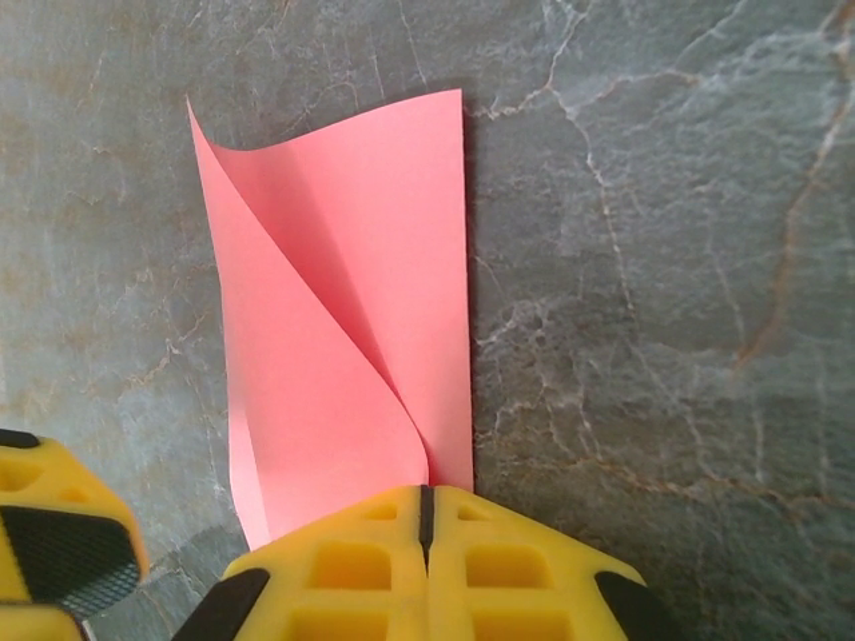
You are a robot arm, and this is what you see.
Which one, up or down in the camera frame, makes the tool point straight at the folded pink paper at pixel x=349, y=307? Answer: up
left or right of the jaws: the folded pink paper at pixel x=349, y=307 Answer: left
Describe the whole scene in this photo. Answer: A sheet of pink paper is being folded over by yellow gripper fingers that pinch it at the bottom of the view. The paper rests on a grey, stone-patterned surface with pale and brownish veins. Another yellow part with a dark textured pad is visible at the lower left.
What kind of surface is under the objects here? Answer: A grey, veined stone-look surface
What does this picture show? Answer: It shows yellow gripper fingers holding a curled, partly folded piece of pink paper on a grey stone-look surface.
